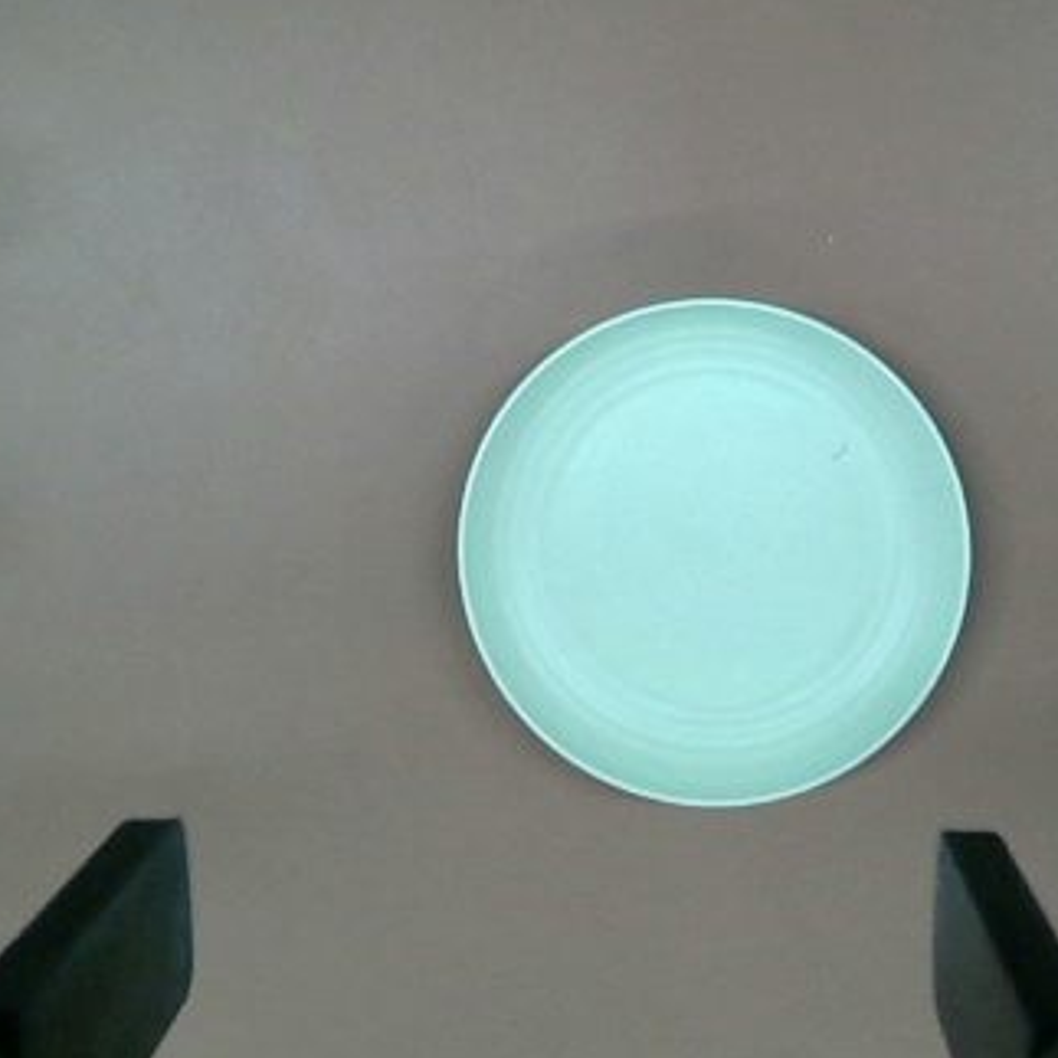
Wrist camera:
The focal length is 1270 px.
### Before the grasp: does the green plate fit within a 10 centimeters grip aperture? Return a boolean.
False

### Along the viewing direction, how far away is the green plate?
57.8 centimeters

